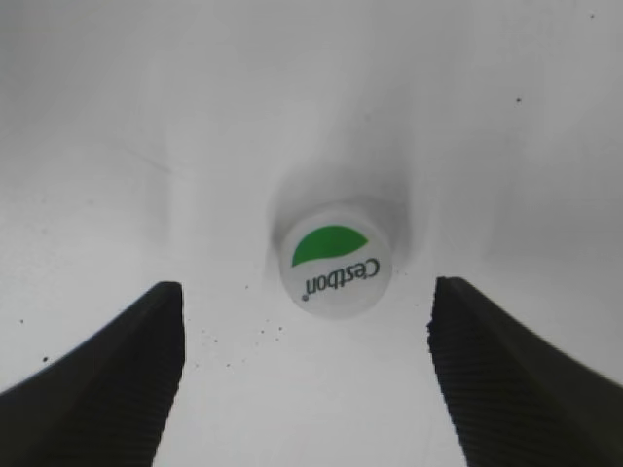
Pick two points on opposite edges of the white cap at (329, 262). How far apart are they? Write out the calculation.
Physical span ≈ 2.9 cm
Endpoints: (280, 267), (391, 256)
Apparent span = sqrt((391 - 280)^2 + (267 - 256)^2) = 112 px
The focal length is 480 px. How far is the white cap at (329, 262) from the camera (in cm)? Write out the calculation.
Depth = focal length * physical span / apparent span = 480 * 2.9 / 112 = 12.4 cm
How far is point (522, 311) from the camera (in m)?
0.14
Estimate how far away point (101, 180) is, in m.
0.14
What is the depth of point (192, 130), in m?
0.13
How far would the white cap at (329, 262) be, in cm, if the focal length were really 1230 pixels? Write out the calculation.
Depth = focal length * physical span / apparent span = 1230 * 2.9 / 112 = 31.8 cm
